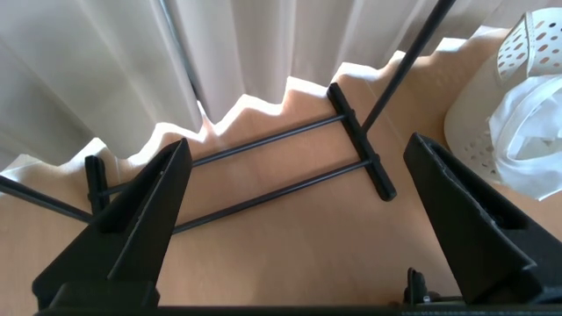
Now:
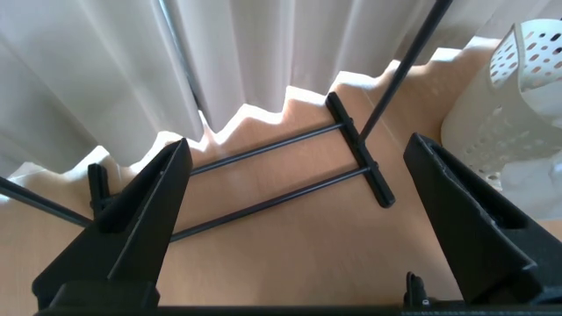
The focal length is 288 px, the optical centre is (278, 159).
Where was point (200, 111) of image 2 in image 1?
[199, 102]
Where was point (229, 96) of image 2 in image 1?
[228, 88]
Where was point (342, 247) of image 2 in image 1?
[343, 241]
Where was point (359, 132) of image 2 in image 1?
[361, 124]
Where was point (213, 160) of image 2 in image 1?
[213, 152]
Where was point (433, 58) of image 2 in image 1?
[438, 48]
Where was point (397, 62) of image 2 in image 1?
[402, 53]
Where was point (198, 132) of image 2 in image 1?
[197, 123]
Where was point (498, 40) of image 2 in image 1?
[507, 30]
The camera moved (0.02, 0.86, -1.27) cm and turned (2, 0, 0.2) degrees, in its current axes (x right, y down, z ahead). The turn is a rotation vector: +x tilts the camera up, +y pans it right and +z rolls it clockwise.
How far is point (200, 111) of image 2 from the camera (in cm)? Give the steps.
Match in image 1: (199, 102)
Lens distortion: small
Corrected for the turn = (199, 102) rotated by (-2, 0, -0.2) degrees = (199, 113)
Disparity in y = 113 - 111 = 2 px, too small to triangulate
Estimated depth ≈ 83.0 cm
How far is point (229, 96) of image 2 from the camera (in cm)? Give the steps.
Match in image 1: (228, 88)
Lens distortion: small
Corrected for the turn = (228, 88) rotated by (-2, 0, -0.2) degrees = (228, 99)
Disparity in y = 99 - 96 = 3 px, too small to triangulate
Estimated depth ≈ 81.6 cm
